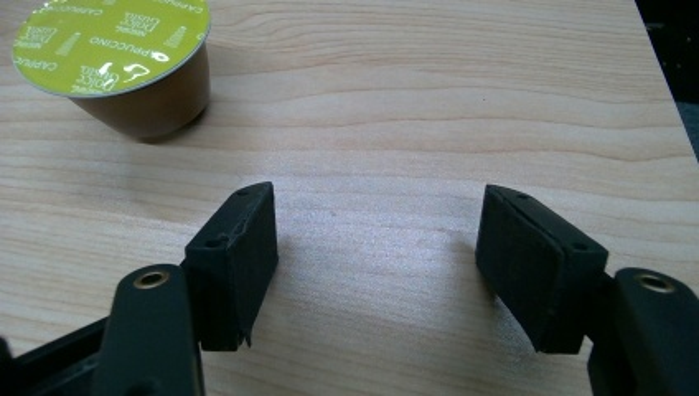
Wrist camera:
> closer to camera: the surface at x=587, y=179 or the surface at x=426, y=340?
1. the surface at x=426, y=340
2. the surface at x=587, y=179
1.
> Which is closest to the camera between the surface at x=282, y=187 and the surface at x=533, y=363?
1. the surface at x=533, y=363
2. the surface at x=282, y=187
1.
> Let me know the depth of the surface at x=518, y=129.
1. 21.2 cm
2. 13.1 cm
2.
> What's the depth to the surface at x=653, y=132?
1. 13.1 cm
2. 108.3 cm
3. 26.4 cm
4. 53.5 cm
1.
